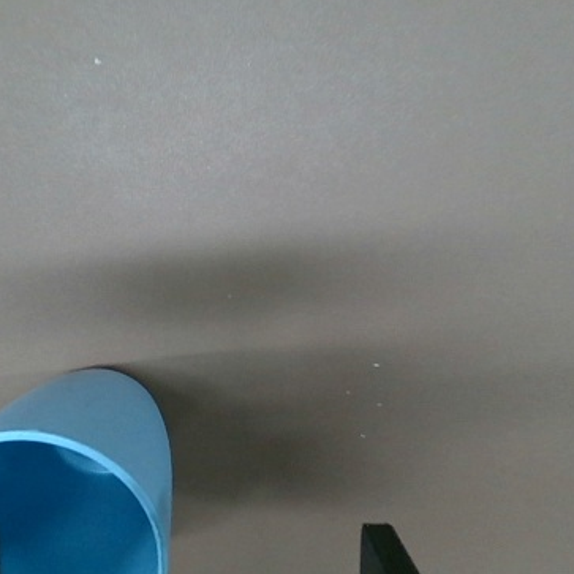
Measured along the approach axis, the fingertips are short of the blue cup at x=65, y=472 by ten centimetres.
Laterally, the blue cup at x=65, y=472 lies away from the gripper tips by six centimetres left.
